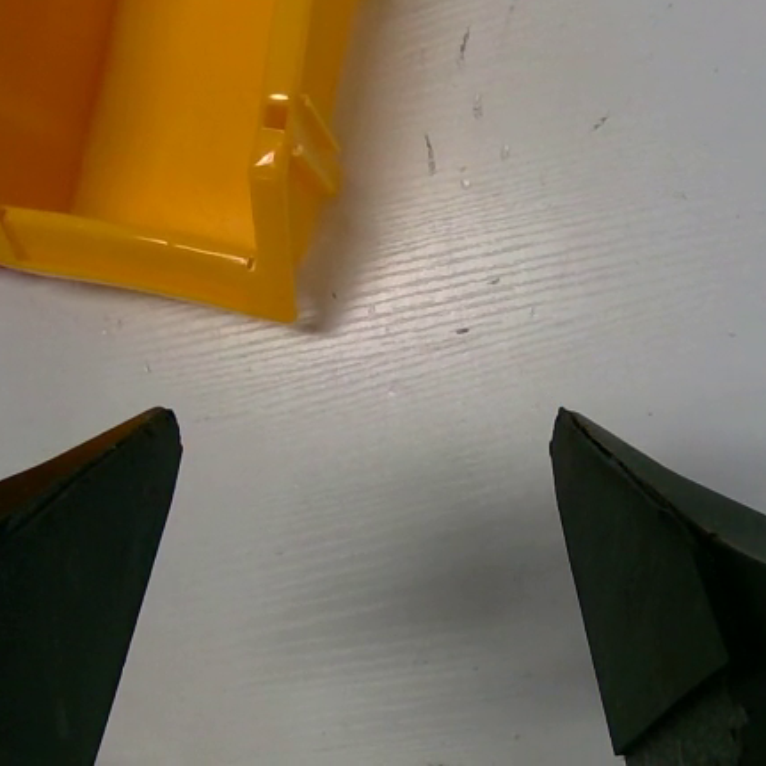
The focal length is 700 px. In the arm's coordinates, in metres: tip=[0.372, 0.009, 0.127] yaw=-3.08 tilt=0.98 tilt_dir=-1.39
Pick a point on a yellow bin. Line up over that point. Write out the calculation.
Yellow bin: pixel (121, 86)
Where the gripper would land: (428, 419)
Gap right in the picture ≈ -0.125 m
Gap up in the picture ≈ 0.134 m
Picture right, in the arm's axes = (cos(yaw), sin(yaw)) = (cos(-3.08), sin(-3.08)) = (-0.998, -0.062)
Picture up, in the arm's axes = (-sin(yaw), cos(yaw)) = (0.062, -0.998)
Move = gap right × picture right + gap up × picture up = -0.125 × (-0.998, -0.062) + 0.134 × (0.062, -0.998) = (0.133, -0.126) m
Target = tip + move = (0.372, 0.009) + (0.133, -0.126) = (0.505, -0.117) m
Distance to move = √(0.133² + (-0.126)²) = 0.183 m
Lined up already (within 0.02 m)? 0.183 ≥ 0.02, so no
